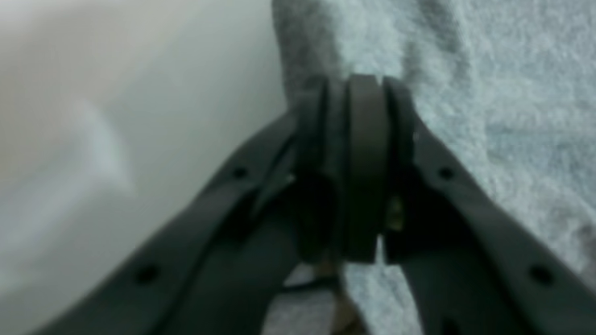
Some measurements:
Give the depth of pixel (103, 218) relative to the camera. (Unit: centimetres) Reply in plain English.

About 15.5 cm from the camera.

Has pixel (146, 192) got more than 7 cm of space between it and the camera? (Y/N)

Y

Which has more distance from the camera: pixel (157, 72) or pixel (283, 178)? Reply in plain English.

Probably pixel (157, 72).

